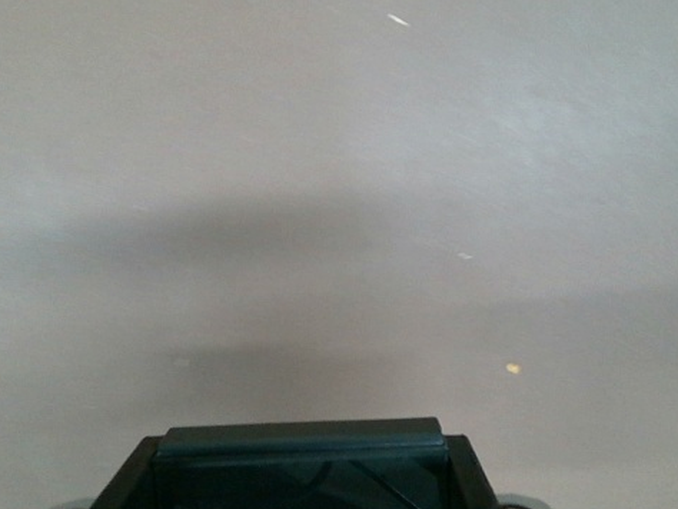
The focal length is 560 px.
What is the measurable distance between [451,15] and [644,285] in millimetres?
159

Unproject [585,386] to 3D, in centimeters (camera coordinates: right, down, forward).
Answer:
(12.3, 6.6, 27.3)

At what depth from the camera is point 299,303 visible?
27.8cm

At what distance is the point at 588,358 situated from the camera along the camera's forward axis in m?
0.272

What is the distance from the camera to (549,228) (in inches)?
10.44

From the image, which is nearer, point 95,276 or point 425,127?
point 425,127

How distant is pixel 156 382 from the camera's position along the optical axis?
0.289m

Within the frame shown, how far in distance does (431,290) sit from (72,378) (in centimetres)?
19.4

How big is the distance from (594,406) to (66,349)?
0.894 ft

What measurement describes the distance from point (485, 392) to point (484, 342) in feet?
0.085

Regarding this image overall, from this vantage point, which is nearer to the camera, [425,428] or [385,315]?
[425,428]

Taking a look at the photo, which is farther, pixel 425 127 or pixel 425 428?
pixel 425 127

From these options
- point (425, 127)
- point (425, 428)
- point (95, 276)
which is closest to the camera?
point (425, 428)

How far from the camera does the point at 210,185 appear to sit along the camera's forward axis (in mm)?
274

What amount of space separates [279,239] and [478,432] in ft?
0.460

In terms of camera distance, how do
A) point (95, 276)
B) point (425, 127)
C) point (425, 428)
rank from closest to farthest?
point (425, 428), point (425, 127), point (95, 276)

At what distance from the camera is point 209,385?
0.943 ft

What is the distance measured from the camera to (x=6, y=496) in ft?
0.997

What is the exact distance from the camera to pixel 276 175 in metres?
0.271

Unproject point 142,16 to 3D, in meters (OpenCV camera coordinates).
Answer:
(-0.095, -0.116, 0.267)

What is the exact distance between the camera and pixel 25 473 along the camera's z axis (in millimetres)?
301

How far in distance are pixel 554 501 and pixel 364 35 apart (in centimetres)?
25.1

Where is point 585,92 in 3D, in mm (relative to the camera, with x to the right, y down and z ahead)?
(115, -76, 256)
